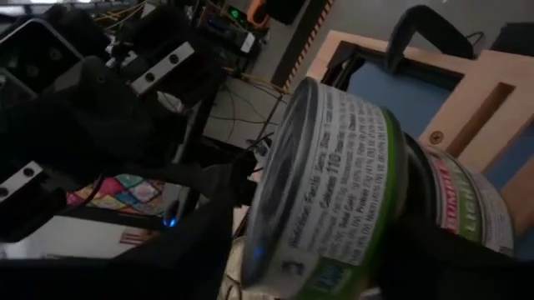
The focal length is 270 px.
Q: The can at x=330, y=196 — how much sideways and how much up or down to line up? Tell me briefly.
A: Correction is 0.7 centimetres right and 1.7 centimetres up.
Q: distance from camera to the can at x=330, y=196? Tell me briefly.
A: Depth: 7.6 centimetres.
